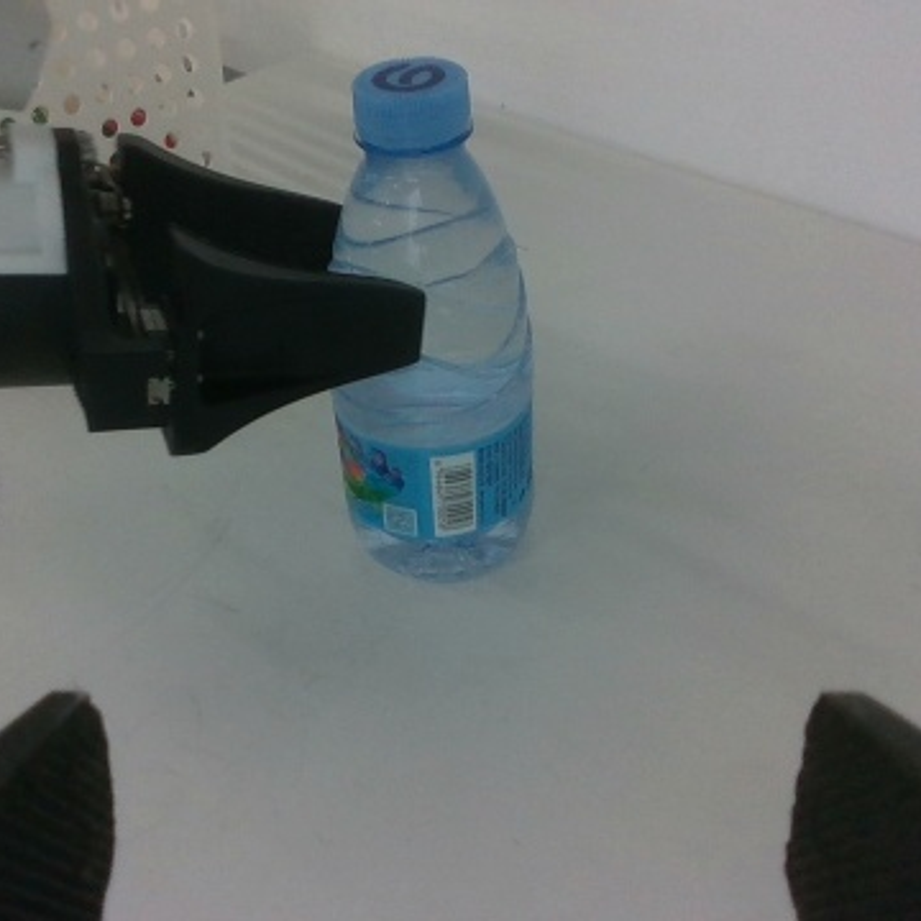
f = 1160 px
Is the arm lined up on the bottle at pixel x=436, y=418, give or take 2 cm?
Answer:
no
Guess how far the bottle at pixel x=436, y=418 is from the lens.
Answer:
33.5 cm
